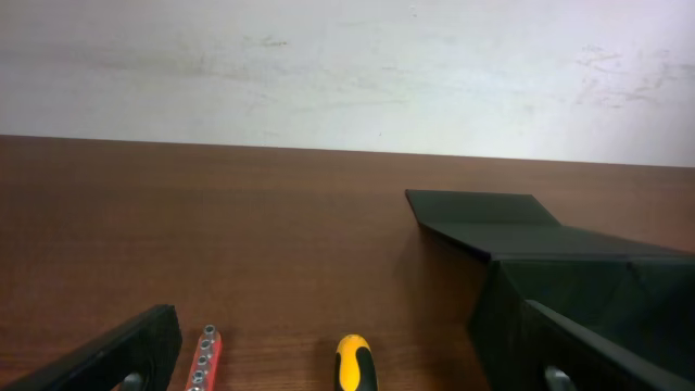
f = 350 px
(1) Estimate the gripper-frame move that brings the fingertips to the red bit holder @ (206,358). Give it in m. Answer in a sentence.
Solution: Head 0.101 meters left, 0.141 meters down and 0.102 meters forward.
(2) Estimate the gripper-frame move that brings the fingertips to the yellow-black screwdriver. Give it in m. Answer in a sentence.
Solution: Head 0.005 meters right, 0.136 meters down and 0.089 meters forward.
